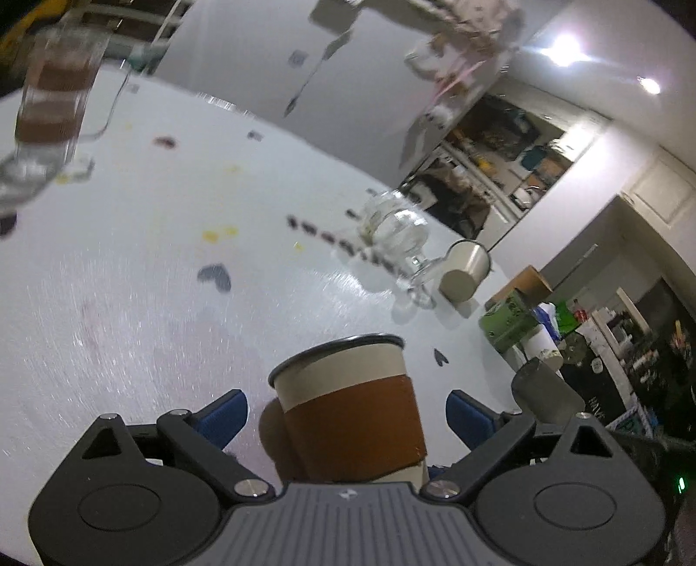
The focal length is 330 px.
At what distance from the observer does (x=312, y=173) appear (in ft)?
1.614

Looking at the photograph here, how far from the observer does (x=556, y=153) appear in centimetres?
178.0

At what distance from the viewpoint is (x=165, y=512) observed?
4.7cm

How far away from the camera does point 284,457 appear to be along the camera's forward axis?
179 mm

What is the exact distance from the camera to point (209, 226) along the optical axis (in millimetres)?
268

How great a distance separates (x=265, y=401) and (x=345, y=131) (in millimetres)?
1200

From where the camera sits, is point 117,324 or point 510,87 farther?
point 510,87

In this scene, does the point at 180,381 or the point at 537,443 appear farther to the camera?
the point at 180,381

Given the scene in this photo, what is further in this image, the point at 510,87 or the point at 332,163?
the point at 510,87

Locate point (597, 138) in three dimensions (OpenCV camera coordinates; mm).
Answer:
(1679, -1202, 1429)

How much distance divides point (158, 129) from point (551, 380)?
637 mm

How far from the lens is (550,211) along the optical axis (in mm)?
1718

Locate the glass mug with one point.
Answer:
(52, 100)

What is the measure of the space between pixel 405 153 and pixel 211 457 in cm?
137.0

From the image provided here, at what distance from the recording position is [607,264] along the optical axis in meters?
1.701

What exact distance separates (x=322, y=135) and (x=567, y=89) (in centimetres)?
205.9

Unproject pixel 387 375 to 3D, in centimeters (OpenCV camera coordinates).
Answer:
(2.0, 2.8, 15.6)

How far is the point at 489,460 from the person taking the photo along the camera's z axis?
69 mm
